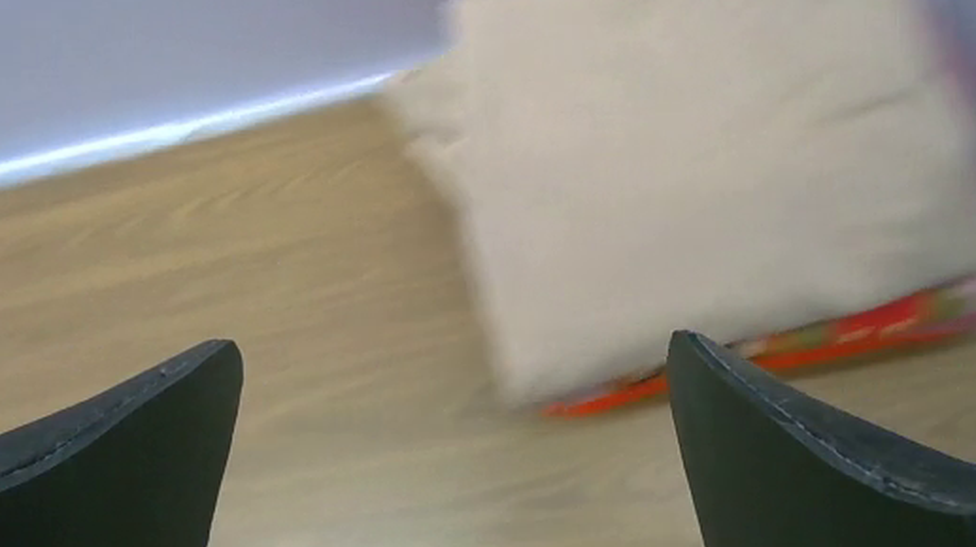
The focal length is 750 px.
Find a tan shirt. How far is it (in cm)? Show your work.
Location: (718, 138)
Edge pixels: (455, 214), (948, 69)
Size in pixels = sqrt((948 - 455)^2 + (214 - 69)^2) = 514 px
Actual size ≈ 24.5 cm
Distance = focal length * actual size / size in pixels = 750 * 24.5 / 514 = 35.7 cm
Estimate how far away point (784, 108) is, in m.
0.366
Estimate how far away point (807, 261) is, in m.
0.331
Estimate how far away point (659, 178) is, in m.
0.367
